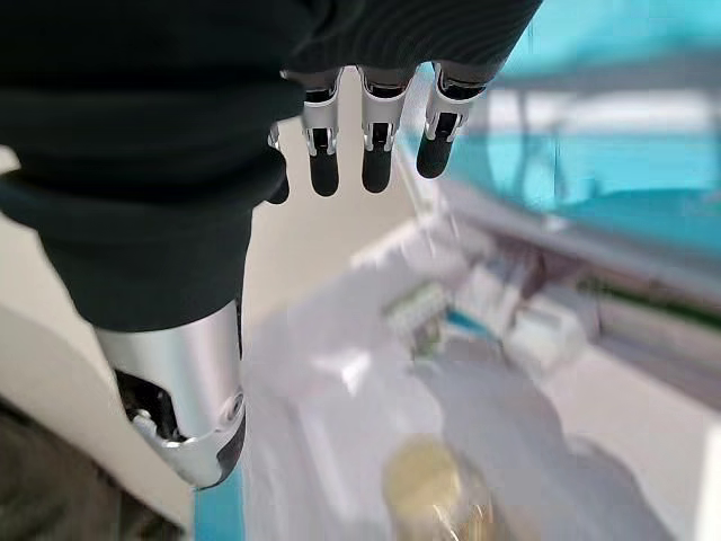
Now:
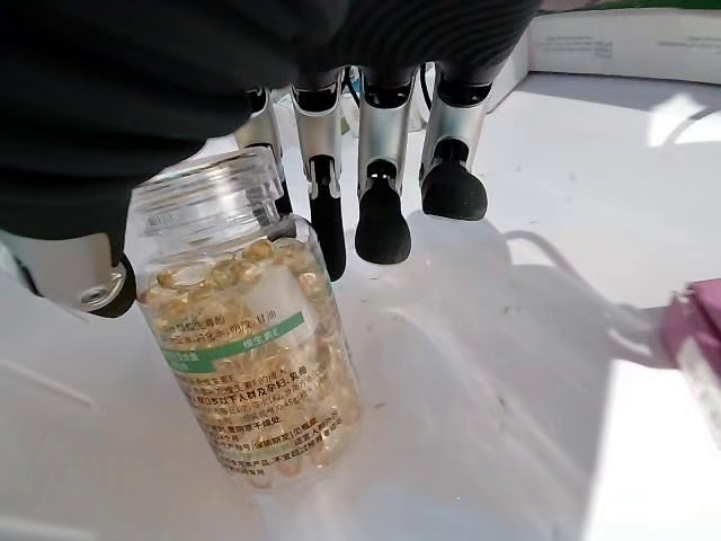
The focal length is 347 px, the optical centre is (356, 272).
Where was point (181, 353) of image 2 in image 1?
out of view
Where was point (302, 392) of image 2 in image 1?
out of view
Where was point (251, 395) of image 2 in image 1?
out of view
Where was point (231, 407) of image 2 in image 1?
out of view
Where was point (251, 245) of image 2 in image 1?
out of view
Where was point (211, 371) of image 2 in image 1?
out of view
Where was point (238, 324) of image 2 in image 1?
out of view
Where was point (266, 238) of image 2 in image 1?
out of view
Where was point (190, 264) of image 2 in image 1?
out of view
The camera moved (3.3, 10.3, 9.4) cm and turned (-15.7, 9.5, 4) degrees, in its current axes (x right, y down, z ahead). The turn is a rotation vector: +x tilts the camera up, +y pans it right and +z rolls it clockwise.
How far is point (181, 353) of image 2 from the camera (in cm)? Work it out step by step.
In image 1: out of view, so can't triangulate
Estimated depth ≈ 8.3 cm
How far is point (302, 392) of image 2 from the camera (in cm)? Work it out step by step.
In image 1: out of view, so can't triangulate
Estimated depth ≈ 9.3 cm
